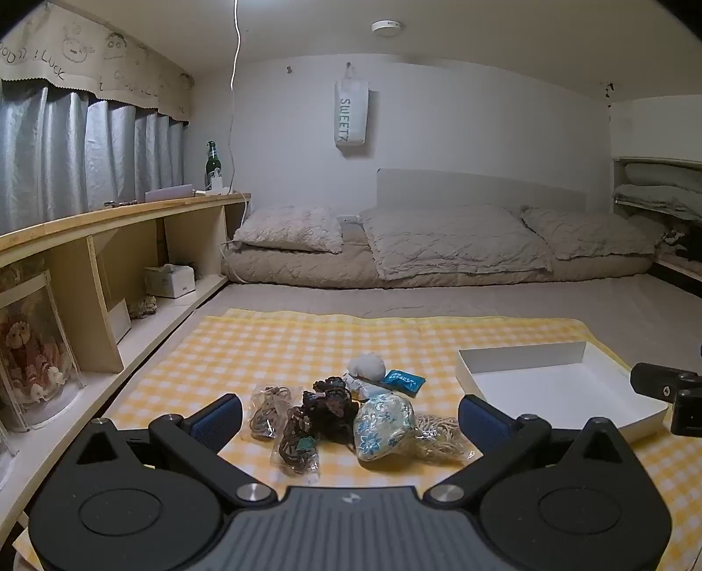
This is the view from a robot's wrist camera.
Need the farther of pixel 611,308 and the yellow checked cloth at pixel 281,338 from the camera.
pixel 611,308
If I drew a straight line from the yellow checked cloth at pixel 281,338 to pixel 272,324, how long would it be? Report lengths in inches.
3.3
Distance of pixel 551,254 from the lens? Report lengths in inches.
44.8
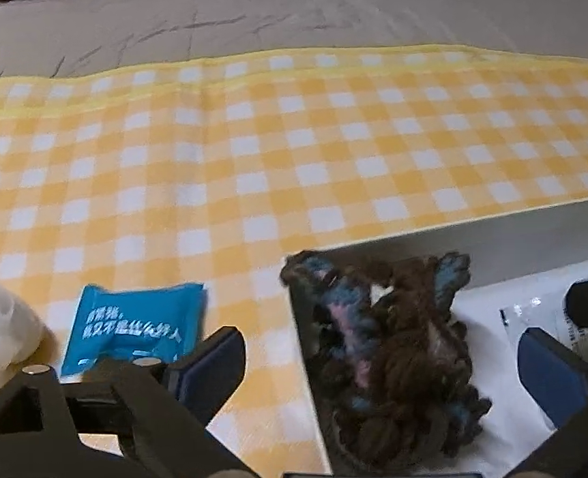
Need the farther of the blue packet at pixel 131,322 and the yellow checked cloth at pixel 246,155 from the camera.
yellow checked cloth
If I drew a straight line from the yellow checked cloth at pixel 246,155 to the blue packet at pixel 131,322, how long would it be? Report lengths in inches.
5.9
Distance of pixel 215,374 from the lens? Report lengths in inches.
5.0
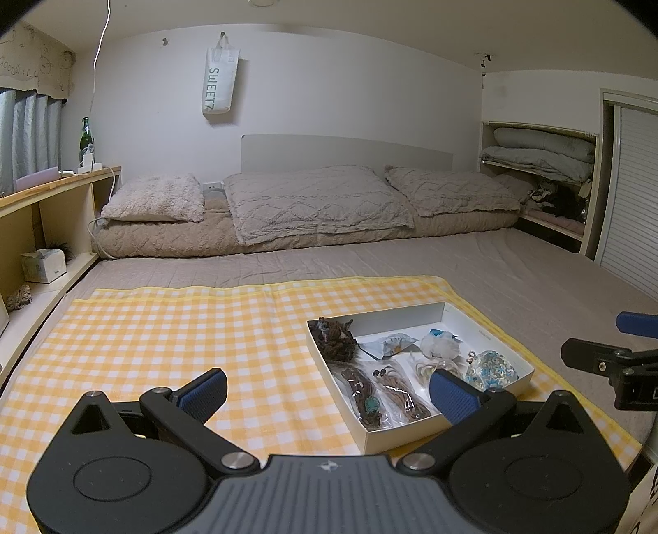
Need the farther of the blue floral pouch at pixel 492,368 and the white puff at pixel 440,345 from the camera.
white puff
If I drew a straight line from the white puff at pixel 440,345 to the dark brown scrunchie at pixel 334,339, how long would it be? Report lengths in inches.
7.4
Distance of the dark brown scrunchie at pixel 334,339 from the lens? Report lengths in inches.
19.7
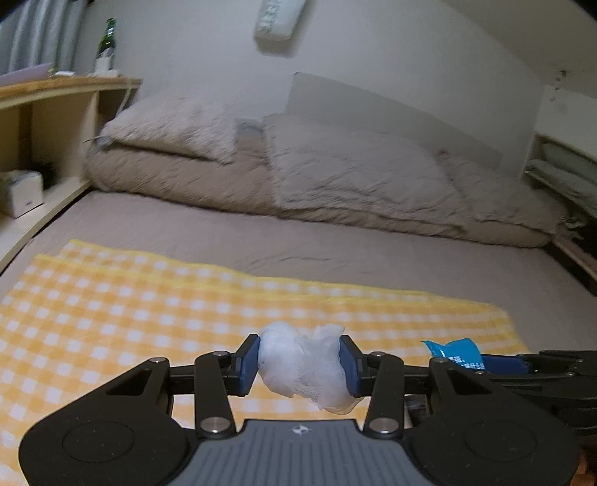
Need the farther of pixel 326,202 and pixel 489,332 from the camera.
pixel 326,202
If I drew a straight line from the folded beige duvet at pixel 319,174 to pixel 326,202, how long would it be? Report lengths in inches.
3.2
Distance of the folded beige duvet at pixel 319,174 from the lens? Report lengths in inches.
30.6
